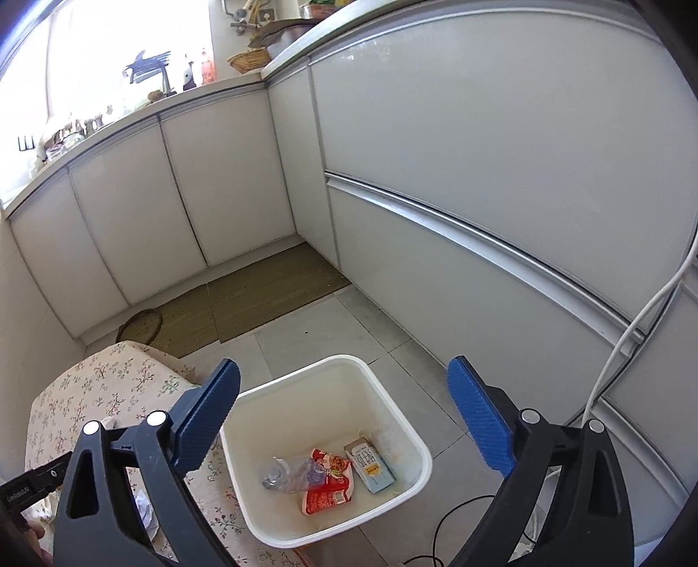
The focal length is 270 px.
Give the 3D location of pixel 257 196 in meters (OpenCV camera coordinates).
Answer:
(-0.339, -0.360, 0.979)

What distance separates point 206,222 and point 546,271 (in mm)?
1047

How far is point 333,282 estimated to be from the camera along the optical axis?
0.973 m

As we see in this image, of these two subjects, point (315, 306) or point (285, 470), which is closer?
point (285, 470)

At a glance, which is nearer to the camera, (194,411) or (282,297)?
(194,411)

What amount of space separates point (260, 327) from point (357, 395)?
523 mm

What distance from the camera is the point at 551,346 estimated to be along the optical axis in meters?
0.275

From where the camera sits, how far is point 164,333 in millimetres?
859

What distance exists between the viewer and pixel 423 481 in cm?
22.6

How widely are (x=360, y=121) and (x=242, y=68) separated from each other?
2.492 feet

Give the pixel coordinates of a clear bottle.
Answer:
[286,473]

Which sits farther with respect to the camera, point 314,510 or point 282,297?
point 282,297

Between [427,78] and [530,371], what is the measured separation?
0.449 m

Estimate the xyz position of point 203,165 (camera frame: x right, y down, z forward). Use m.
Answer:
(-0.506, -0.445, 0.806)

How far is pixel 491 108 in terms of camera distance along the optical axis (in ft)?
0.735

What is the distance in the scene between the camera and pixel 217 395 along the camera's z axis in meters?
0.084

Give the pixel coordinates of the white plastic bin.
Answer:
[405, 430]

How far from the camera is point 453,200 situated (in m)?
0.350

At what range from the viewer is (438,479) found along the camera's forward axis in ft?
1.399
